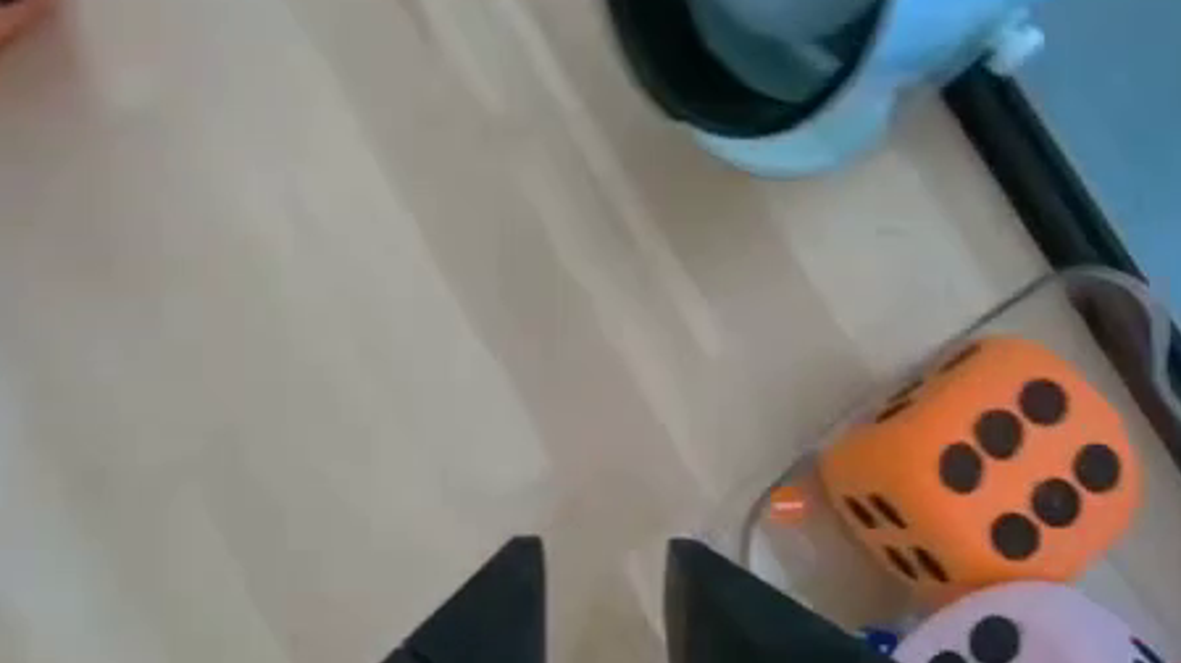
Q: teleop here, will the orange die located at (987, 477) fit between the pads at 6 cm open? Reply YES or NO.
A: NO
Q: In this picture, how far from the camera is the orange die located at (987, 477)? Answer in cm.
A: 29.5
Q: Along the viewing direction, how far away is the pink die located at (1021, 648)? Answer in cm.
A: 26.0
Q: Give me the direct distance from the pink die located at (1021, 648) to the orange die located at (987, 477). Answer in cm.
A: 6.3
